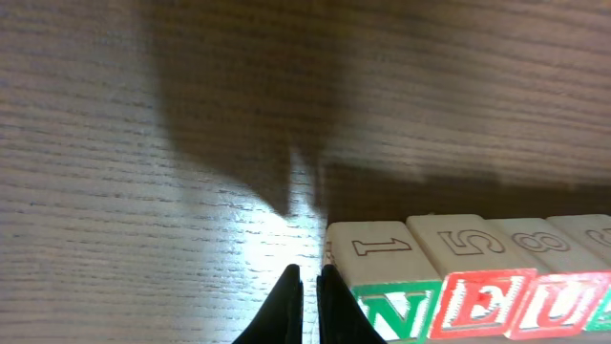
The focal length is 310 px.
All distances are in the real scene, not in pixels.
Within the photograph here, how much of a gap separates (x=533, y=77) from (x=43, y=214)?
16.1 cm

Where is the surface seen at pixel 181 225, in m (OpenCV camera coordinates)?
(-0.042, 0.018, 0.104)

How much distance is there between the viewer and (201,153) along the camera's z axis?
0.094m

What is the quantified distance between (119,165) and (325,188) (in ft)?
0.210

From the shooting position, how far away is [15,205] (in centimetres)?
9.3

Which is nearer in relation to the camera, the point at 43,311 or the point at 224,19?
the point at 224,19

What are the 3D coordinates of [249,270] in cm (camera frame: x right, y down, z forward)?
(-2.2, 3.7, 11.6)

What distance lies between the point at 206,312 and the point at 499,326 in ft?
0.340

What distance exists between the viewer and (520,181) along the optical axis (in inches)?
4.54

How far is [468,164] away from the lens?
0.359ft

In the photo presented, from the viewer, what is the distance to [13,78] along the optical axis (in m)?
0.079

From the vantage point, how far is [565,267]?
0.094 meters

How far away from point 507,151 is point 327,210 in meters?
0.067

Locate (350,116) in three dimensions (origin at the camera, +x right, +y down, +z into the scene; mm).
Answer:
(13, -17, 96)

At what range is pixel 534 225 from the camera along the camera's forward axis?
0.116m

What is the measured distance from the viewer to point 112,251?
0.105 metres

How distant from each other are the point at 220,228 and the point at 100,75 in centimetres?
5.7

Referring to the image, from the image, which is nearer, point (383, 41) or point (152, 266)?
point (383, 41)

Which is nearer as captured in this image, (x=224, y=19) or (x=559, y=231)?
(x=224, y=19)

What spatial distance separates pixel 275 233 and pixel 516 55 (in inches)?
3.80

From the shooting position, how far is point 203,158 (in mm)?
95
